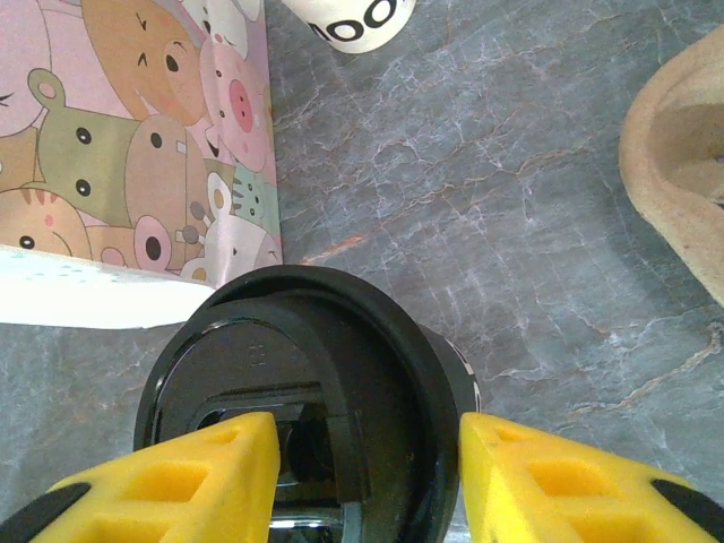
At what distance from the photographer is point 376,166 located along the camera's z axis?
23.5cm

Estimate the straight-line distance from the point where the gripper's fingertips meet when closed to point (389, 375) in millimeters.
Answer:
13

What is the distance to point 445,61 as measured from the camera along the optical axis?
22.8 centimetres

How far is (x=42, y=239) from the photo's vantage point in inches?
5.16

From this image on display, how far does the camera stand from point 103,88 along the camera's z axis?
157 mm

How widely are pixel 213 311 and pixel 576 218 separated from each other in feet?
0.513

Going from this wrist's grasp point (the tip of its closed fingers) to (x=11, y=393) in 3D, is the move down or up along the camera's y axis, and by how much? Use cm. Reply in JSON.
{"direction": "down", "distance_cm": 6.2}

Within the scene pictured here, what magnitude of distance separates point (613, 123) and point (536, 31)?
6.1cm

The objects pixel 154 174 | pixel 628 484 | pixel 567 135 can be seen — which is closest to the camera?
pixel 628 484

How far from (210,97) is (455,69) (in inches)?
4.83

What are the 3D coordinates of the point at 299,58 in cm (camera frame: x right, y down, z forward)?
(-4.1, -12.8, 27.0)

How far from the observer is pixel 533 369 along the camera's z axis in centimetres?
18.8

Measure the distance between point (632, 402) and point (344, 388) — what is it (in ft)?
0.465

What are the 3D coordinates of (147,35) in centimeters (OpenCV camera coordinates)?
(-9.1, -9.6, 18.2)

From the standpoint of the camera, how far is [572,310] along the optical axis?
18.5 centimetres

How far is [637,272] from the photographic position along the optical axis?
0.583 ft

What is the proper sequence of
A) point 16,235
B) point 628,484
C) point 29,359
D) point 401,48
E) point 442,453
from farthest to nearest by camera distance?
point 29,359 > point 401,48 > point 16,235 > point 442,453 > point 628,484

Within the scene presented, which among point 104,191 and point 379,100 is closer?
point 104,191

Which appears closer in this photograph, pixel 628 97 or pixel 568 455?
pixel 568 455

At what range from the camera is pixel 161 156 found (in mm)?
177

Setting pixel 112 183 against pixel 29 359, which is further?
pixel 29 359

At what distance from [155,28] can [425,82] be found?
0.129 meters

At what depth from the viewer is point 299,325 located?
3.67 inches

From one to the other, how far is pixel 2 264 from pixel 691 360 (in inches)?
9.35

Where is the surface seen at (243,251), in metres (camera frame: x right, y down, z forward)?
(-0.061, -0.008, 0.220)

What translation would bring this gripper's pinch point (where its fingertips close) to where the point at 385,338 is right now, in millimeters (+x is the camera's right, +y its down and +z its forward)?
(4, -19, 9)

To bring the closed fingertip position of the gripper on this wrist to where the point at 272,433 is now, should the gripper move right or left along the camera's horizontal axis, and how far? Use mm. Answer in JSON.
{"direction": "left", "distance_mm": 19}
